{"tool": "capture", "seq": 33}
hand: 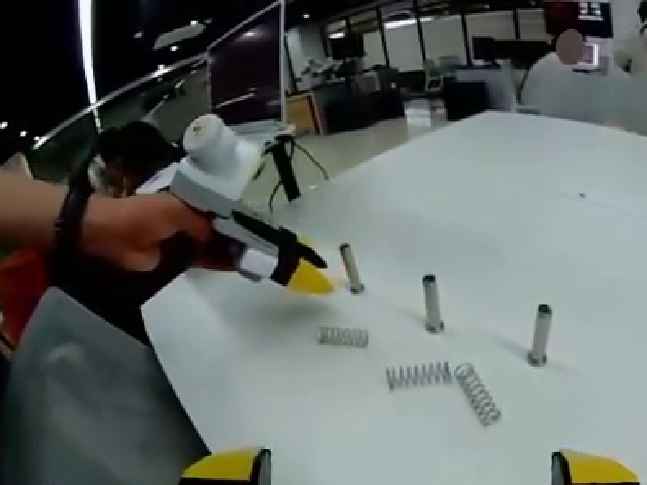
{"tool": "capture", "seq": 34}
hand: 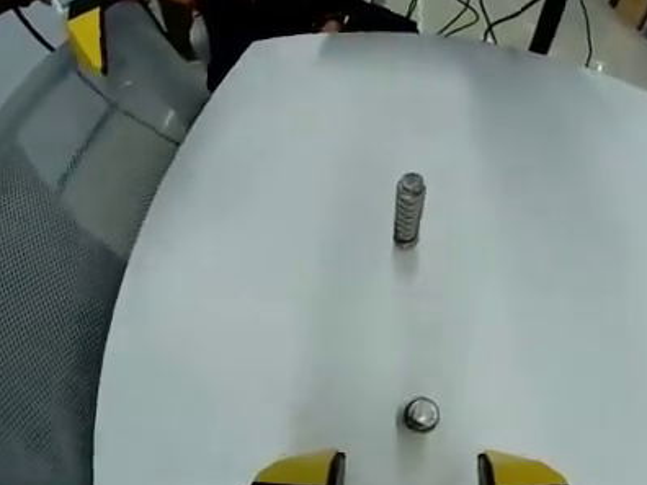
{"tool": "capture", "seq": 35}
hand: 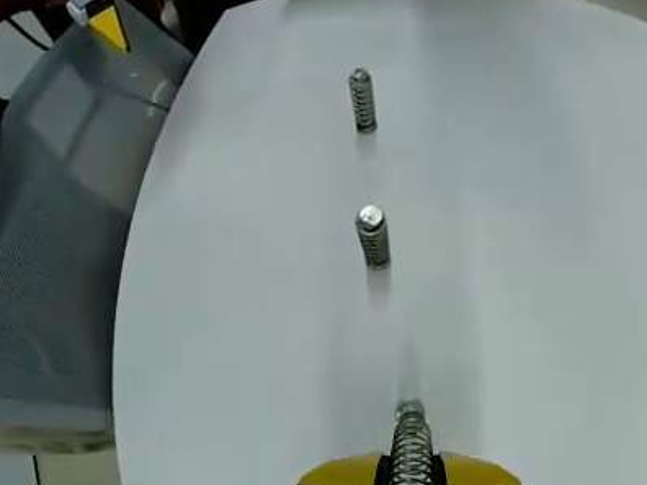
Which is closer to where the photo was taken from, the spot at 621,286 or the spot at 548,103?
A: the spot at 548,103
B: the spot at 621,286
B
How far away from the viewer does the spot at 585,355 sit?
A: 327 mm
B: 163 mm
B
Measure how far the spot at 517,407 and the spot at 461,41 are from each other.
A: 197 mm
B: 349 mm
B
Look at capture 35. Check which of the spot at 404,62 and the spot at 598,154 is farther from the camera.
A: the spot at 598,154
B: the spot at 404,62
B
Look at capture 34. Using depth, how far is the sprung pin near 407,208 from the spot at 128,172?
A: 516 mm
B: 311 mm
B
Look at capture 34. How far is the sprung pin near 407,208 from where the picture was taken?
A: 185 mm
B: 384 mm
A
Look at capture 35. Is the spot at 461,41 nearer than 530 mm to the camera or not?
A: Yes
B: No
A
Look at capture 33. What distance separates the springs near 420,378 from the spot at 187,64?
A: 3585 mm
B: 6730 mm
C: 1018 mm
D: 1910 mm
B
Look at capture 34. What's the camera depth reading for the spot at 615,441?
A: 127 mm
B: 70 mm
A
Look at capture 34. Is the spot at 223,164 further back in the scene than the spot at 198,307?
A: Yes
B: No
A
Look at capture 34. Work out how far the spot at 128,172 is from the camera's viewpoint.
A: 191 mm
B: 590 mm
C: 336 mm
C
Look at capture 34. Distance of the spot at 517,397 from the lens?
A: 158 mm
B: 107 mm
A
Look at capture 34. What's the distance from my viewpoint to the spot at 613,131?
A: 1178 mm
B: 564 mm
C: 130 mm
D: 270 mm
D
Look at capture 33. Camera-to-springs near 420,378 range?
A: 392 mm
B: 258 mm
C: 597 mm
B
